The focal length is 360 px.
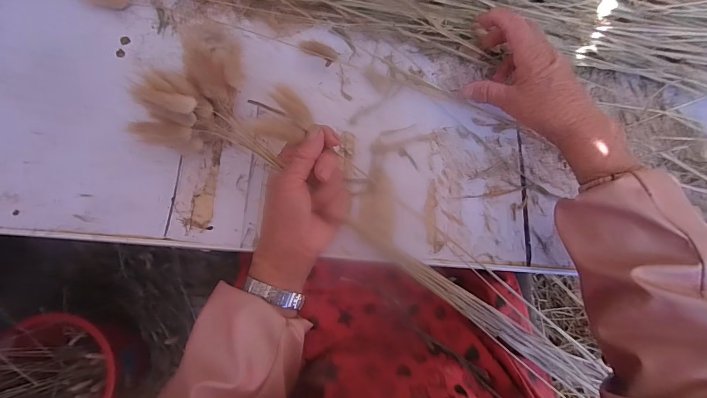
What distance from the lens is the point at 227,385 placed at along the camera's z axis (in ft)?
0.873

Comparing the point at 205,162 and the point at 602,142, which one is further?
the point at 205,162

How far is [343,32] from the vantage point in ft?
1.396

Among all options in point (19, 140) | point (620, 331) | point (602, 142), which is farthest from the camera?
point (19, 140)

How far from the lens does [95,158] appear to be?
368mm

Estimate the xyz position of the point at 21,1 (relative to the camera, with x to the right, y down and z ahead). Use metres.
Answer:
(-0.365, -0.217, 0.396)

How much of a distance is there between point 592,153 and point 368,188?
8.04 inches

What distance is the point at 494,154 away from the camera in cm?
40.9

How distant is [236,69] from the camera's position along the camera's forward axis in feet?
1.064

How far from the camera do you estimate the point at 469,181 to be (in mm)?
398

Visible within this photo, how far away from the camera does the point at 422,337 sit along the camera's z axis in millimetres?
393

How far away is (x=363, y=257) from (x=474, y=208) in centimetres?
13.6

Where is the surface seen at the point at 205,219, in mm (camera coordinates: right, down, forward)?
(-150, 21, 359)

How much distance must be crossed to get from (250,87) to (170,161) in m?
0.117

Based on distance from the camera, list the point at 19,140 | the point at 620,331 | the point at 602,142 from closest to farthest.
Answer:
the point at 620,331, the point at 602,142, the point at 19,140

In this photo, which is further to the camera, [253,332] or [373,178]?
[373,178]

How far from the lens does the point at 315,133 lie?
0.319 m

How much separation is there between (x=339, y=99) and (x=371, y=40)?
0.286 ft

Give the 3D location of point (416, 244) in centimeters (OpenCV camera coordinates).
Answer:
(6.6, 4.8, 37.2)

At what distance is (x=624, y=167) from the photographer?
0.958 ft

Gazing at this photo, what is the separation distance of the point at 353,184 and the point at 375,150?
0.046 metres

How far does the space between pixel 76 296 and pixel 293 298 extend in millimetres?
655

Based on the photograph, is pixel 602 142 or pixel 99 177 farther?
pixel 99 177
